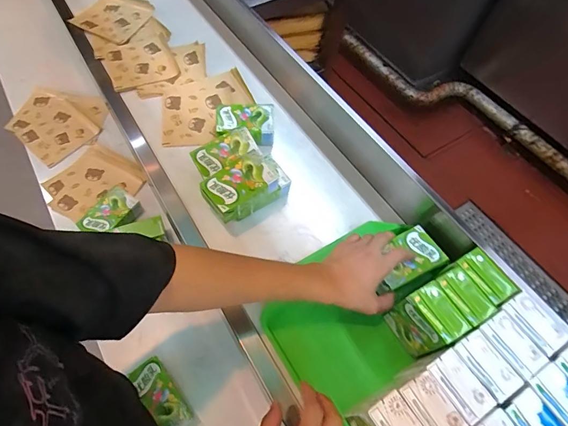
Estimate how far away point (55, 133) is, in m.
0.899
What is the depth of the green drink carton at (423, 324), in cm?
50.1
